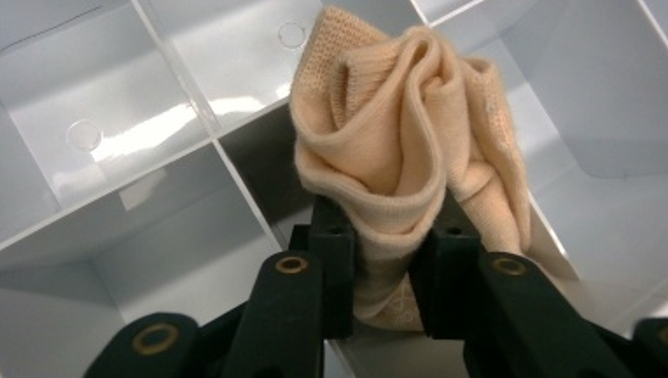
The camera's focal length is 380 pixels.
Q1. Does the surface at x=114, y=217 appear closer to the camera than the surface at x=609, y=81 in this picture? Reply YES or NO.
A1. YES.

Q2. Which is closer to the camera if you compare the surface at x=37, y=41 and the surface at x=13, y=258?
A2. The surface at x=13, y=258.

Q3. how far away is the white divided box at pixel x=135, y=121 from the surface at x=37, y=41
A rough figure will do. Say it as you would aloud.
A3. Four centimetres.

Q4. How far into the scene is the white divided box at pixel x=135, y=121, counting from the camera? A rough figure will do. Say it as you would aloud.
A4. Fourteen centimetres.

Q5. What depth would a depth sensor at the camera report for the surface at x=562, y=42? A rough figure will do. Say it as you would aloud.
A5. Thirteen centimetres.

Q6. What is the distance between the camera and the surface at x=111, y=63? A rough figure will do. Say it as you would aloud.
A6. Fourteen centimetres.

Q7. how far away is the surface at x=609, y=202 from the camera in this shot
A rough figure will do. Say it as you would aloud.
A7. Thirteen centimetres.

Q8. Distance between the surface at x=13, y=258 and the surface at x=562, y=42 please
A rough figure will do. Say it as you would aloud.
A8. Eighteen centimetres.

